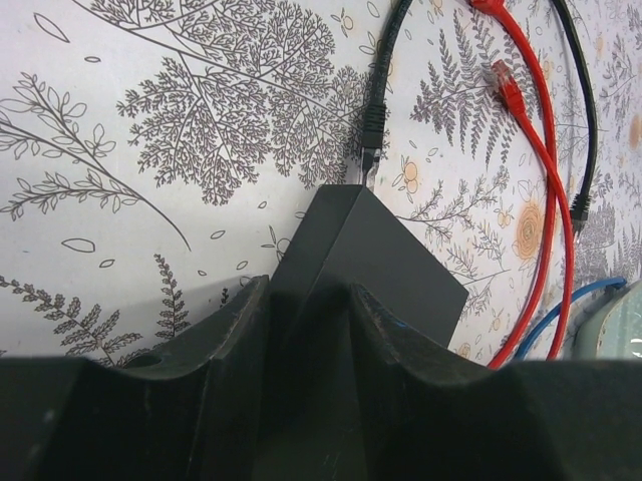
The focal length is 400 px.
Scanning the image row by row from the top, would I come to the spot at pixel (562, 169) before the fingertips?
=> Yes.
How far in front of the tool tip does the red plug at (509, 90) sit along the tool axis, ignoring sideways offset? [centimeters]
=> 14.9 cm.
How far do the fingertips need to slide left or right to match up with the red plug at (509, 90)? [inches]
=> Right 4.9 in.
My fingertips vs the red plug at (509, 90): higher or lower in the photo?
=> Lower.
